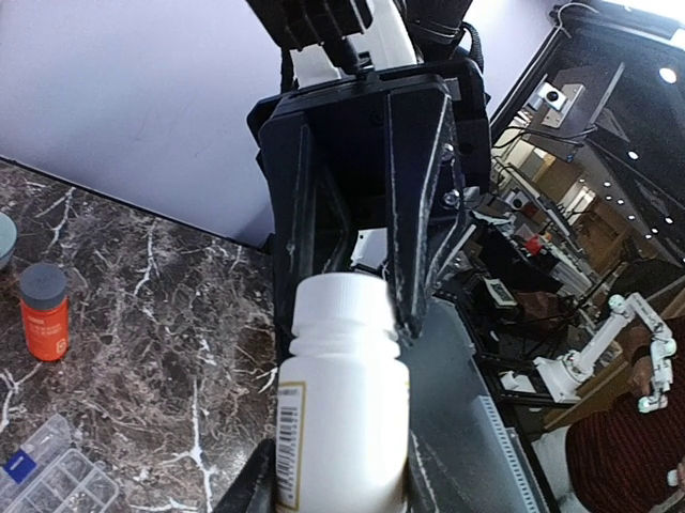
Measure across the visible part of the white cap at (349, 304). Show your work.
Physical span: about 2.4 cm
Opposite edges: (295, 303), (390, 306)
Span in the image = sqrt((390 - 295)^2 + (306 - 303)^2) = 95 px
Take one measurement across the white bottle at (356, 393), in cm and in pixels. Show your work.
Physical span: about 3.1 cm
Opposite edges: (278, 393), (408, 393)
Span in the image = 408 - 278 = 130 px
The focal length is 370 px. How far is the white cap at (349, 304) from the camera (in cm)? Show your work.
Depth = focal length * physical span / span in the image = 370 * 2.4 / 95 = 9.3 cm
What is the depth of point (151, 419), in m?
0.350
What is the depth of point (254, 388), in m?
0.464
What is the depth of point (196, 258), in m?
0.594
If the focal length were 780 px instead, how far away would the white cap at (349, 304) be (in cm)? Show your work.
Depth = focal length * physical span / span in the image = 780 * 2.4 / 95 = 19.7 cm
